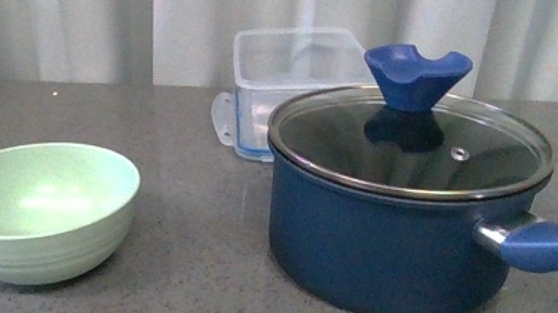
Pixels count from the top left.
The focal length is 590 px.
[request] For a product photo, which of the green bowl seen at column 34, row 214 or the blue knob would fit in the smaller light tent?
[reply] the blue knob
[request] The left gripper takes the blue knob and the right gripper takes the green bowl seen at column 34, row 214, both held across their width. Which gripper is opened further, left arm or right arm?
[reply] right arm
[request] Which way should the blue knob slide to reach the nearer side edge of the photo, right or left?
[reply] right
